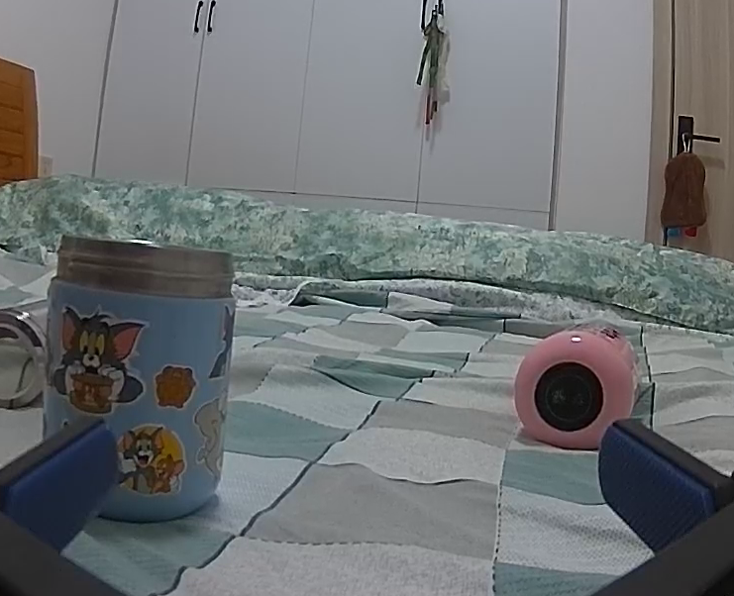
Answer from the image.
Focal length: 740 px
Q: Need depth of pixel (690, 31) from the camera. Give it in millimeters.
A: 2040 millimeters
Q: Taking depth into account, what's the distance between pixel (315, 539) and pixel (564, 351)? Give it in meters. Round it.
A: 0.24 meters
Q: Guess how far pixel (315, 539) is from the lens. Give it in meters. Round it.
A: 0.27 meters
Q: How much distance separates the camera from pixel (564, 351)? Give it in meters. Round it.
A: 0.45 meters
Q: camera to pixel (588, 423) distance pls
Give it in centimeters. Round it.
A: 44 centimeters
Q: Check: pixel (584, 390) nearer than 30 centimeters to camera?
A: no
